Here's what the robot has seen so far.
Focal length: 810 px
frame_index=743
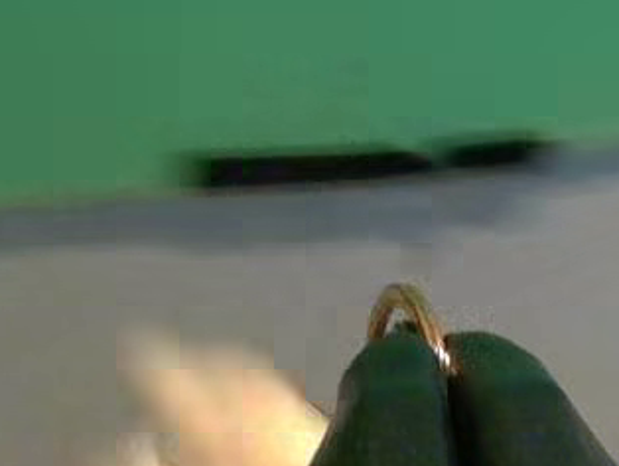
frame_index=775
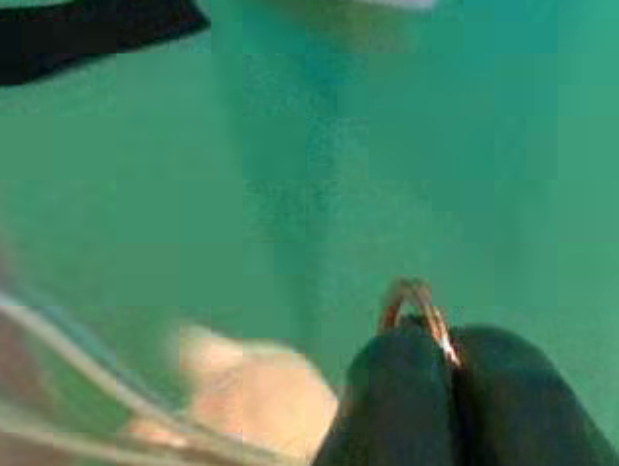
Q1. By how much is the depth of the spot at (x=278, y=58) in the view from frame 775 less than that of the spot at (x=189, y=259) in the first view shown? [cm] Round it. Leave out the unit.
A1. 22

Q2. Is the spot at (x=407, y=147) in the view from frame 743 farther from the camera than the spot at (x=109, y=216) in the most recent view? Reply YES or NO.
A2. YES

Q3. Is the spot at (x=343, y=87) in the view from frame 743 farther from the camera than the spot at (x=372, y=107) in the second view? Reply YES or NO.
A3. YES

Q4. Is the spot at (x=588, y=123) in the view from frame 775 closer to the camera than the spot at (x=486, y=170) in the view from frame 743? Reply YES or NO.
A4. YES

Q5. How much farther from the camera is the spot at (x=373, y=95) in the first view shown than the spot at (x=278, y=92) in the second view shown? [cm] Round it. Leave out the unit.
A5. 17

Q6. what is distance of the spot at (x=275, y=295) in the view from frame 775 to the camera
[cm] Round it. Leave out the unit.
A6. 21

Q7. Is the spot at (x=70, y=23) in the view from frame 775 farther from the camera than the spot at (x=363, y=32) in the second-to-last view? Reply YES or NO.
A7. NO

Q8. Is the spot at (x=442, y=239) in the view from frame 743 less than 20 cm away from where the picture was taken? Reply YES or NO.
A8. NO

